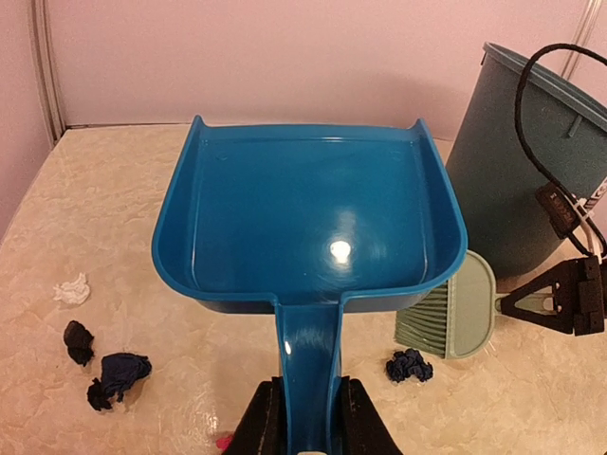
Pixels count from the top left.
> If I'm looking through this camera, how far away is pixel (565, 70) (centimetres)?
64.8
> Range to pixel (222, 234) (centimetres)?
14.0
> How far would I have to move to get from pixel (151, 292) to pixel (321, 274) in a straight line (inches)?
10.4
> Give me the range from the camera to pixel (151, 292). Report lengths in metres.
0.327
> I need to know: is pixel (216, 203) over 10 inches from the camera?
no
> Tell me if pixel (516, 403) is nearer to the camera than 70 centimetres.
yes
